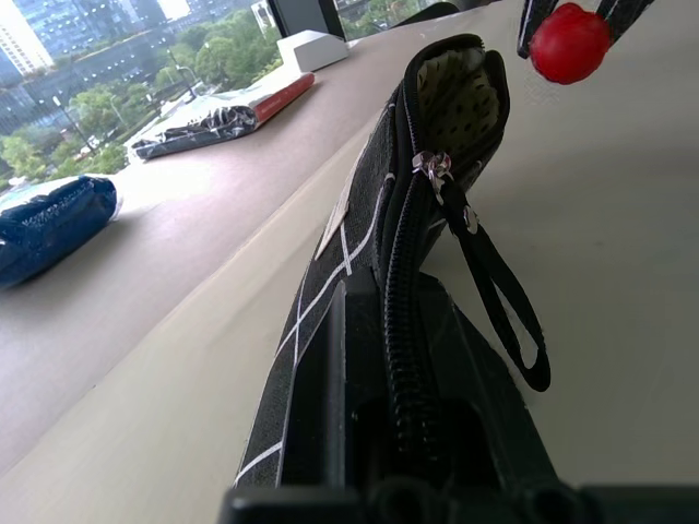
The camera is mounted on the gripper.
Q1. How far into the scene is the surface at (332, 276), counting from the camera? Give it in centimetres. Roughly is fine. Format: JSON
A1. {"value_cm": 12}

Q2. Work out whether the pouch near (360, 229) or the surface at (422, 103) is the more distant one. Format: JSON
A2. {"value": "surface at (422, 103)"}

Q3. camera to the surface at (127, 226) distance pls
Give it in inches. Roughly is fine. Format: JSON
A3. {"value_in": 15}

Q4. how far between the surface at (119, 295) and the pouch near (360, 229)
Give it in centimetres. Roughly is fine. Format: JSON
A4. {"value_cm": 23}

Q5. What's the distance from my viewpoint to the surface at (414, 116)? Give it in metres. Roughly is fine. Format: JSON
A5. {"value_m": 0.12}

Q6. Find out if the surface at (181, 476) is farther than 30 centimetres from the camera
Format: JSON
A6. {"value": false}

